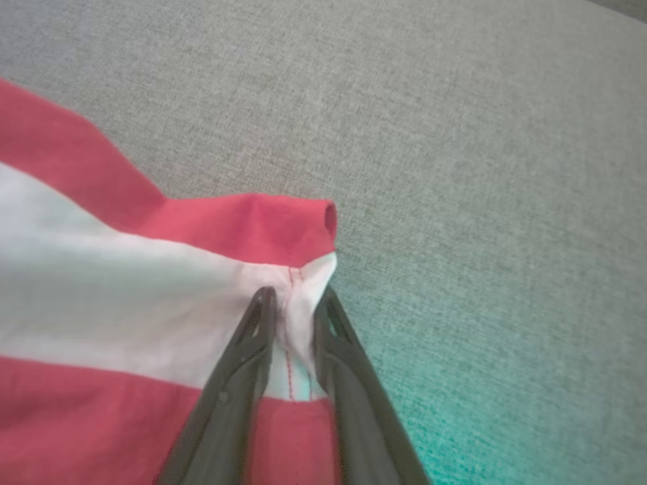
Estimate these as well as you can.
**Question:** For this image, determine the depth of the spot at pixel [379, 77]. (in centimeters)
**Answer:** 14.5 centimeters

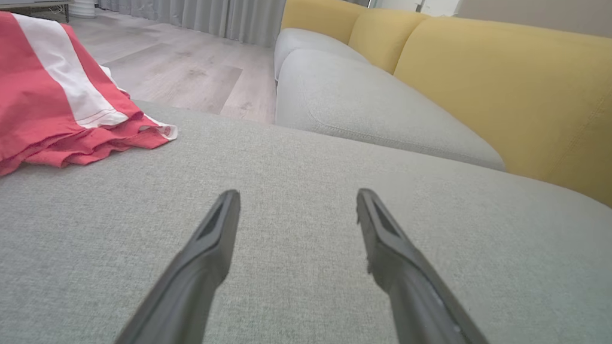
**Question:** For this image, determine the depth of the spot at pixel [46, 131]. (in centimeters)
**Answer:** 23.5 centimeters

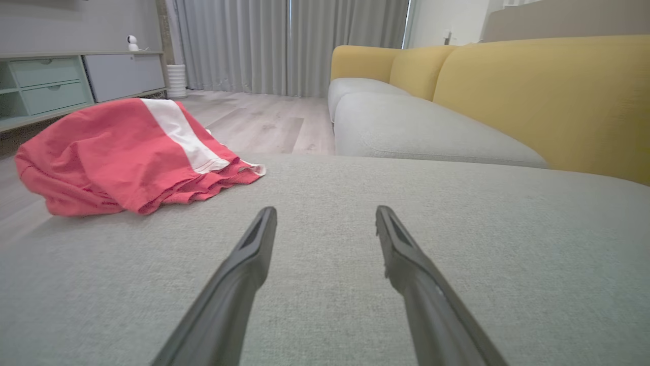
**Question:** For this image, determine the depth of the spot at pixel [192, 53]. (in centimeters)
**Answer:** 334.4 centimeters

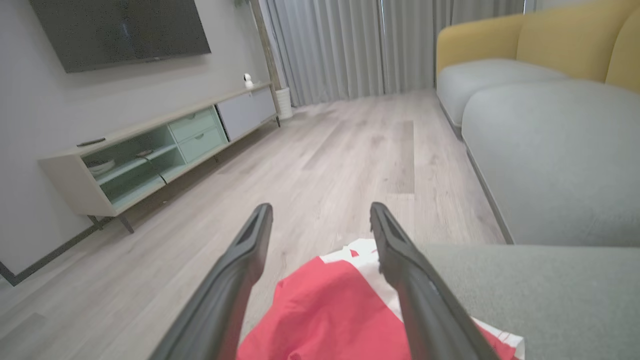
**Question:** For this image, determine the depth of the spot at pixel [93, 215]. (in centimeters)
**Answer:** 145.7 centimeters

